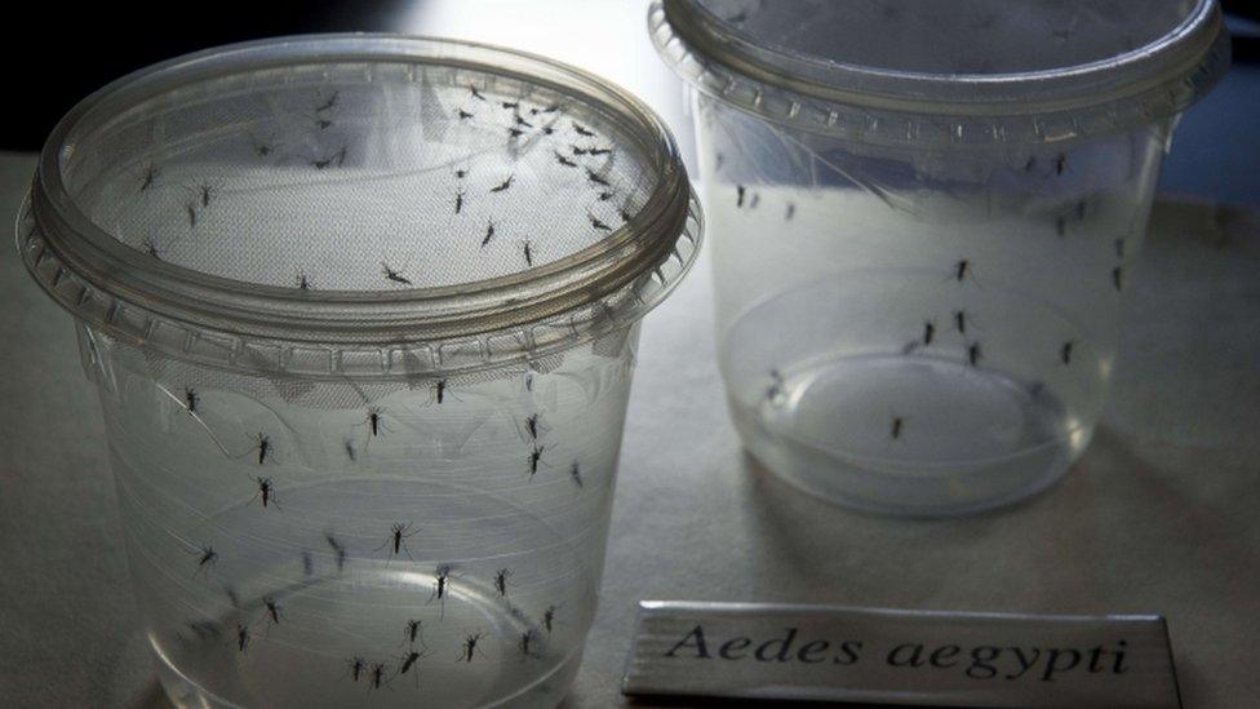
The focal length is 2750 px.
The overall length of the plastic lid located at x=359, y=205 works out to 11.6 cm.
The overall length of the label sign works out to 10.2 cm.
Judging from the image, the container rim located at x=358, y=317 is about 10.9 cm long.
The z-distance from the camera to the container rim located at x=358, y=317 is 42.8 cm.
